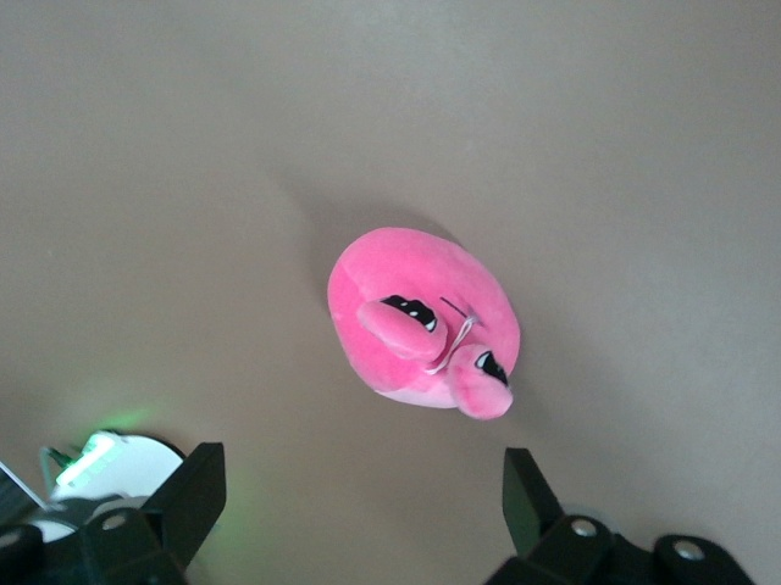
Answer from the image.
TCP correction for the pink toy	31 mm right / 32 mm up
